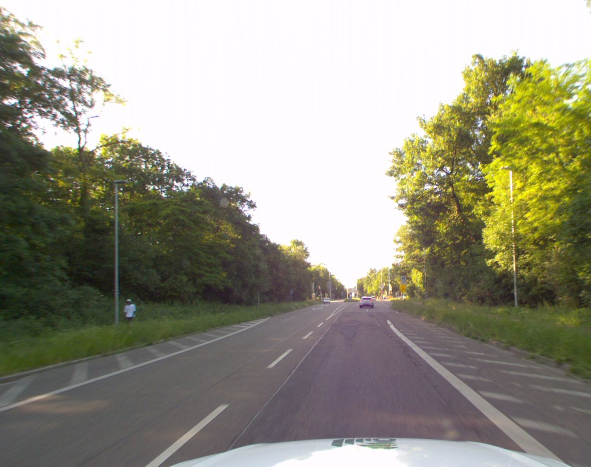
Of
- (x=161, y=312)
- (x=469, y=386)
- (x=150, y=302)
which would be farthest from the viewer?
(x=150, y=302)

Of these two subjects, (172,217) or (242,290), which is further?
(242,290)

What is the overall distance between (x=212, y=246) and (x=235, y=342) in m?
27.5

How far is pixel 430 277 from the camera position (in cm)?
5238

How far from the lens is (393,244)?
229ft

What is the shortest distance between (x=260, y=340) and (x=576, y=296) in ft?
45.7

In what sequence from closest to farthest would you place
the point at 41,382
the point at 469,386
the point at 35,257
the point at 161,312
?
1. the point at 469,386
2. the point at 41,382
3. the point at 35,257
4. the point at 161,312

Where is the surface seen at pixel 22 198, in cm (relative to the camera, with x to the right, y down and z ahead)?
(-1247, -140, 2117)

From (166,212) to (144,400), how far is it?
32.3 m

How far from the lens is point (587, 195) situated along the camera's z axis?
459 inches

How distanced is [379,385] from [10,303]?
60.6ft

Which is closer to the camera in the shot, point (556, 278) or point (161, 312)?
point (556, 278)

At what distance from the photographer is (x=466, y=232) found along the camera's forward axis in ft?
112

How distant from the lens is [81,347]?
535 inches

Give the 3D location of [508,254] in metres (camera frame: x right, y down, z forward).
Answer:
(12.53, 1.12, 21.51)

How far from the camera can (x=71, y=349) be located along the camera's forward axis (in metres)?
13.0

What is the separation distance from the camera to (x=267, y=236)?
247 ft

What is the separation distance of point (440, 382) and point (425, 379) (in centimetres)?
35

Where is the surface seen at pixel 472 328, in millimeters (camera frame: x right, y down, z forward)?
(6963, 3655, 14303)

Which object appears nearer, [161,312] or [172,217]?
[161,312]

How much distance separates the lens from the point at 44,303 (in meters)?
21.0

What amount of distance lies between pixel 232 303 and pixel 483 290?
3047 cm

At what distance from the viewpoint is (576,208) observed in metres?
11.1
